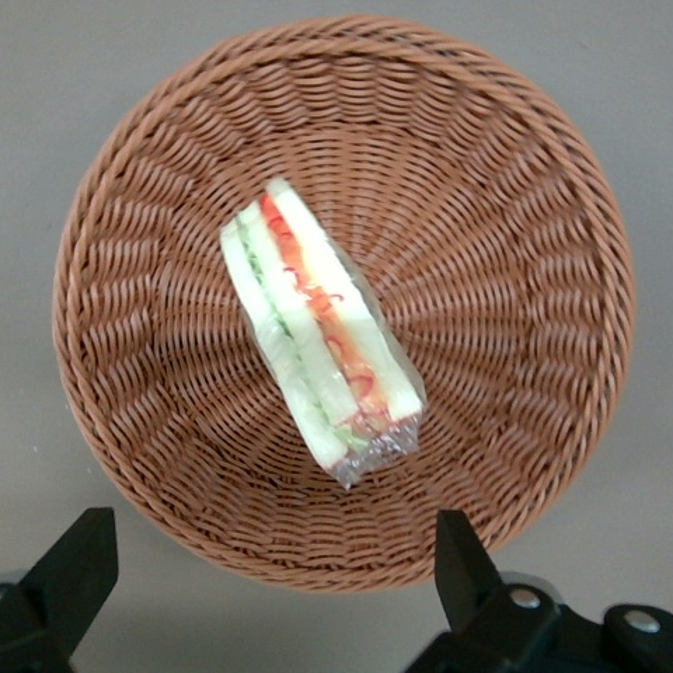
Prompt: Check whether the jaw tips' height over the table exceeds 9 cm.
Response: Yes

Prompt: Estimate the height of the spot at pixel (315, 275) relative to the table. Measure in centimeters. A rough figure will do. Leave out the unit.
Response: 9

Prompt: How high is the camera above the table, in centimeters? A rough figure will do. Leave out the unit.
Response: 33

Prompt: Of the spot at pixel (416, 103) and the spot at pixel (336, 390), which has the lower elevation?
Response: spot at pixel (416, 103)

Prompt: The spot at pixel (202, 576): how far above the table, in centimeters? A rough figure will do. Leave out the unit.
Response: 0

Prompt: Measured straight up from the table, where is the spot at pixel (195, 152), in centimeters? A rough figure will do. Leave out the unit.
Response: 3

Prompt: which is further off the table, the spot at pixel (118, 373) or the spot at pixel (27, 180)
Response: spot at pixel (118, 373)

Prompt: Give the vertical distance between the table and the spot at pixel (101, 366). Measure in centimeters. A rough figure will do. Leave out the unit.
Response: 4

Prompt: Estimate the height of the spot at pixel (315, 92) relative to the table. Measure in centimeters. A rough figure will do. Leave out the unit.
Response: 3

